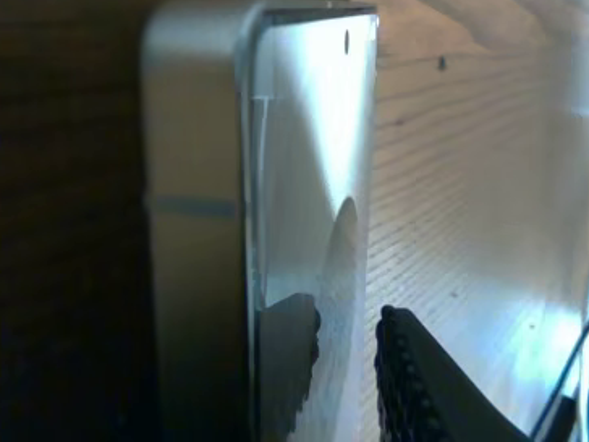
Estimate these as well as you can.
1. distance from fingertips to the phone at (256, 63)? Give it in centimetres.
5.3
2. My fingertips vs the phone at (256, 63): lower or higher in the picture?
lower
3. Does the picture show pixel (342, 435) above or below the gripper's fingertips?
below
